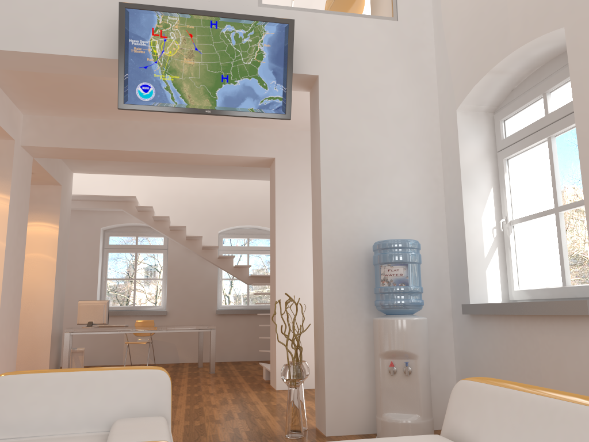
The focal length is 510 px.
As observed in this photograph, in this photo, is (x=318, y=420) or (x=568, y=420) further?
(x=318, y=420)

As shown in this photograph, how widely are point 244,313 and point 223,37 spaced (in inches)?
273

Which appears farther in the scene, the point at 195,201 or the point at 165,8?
the point at 195,201

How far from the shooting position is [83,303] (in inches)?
318

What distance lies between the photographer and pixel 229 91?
4175 millimetres

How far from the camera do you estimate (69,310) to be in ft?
31.7

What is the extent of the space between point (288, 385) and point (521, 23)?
3.12 m

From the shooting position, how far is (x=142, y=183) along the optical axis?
1035 cm

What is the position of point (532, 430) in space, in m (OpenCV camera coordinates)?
(0.82, 0.72, 1.75)

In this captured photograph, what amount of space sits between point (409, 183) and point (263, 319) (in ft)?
21.4

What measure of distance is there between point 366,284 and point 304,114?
115 inches

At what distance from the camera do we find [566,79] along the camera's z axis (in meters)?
3.51

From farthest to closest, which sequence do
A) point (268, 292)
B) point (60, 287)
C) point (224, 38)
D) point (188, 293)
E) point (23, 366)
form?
point (268, 292)
point (188, 293)
point (60, 287)
point (23, 366)
point (224, 38)

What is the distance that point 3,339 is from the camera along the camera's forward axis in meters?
5.81

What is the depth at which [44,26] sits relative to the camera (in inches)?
161

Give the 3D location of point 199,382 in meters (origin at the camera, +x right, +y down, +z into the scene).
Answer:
(-1.32, 2.25, 7.11)

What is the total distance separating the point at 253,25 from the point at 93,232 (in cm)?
710

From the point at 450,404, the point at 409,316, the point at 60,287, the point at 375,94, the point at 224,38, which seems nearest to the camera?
the point at 450,404

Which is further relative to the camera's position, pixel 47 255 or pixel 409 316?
pixel 47 255

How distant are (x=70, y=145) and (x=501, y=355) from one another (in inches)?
213

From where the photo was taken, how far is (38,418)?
253cm

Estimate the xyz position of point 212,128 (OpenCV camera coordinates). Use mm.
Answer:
(-1084, -1220, 6743)

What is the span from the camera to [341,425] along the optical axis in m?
3.99
